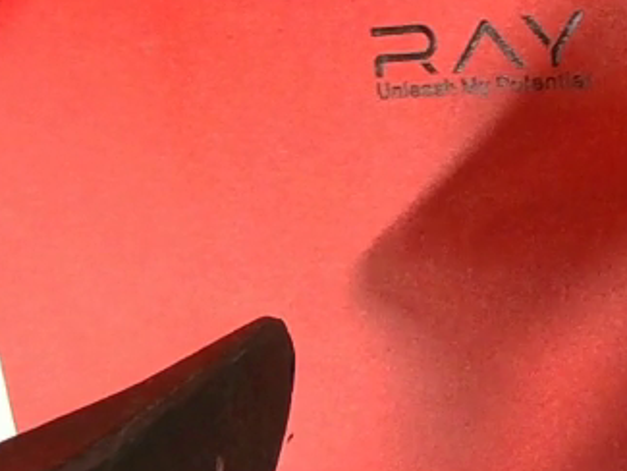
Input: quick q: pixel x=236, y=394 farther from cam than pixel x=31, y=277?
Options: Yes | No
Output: No
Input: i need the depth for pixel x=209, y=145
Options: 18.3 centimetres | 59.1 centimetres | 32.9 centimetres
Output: 18.3 centimetres
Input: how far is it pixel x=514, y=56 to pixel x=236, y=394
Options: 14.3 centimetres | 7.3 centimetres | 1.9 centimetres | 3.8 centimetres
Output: 7.3 centimetres
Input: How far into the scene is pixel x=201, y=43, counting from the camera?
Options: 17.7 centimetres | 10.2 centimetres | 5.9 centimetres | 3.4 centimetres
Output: 17.7 centimetres
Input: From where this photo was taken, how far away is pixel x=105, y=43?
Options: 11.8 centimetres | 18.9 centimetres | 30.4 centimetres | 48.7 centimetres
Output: 18.9 centimetres
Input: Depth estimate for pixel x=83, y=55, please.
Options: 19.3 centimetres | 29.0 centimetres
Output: 19.3 centimetres
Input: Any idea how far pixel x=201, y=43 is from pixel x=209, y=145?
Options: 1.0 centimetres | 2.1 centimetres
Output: 2.1 centimetres
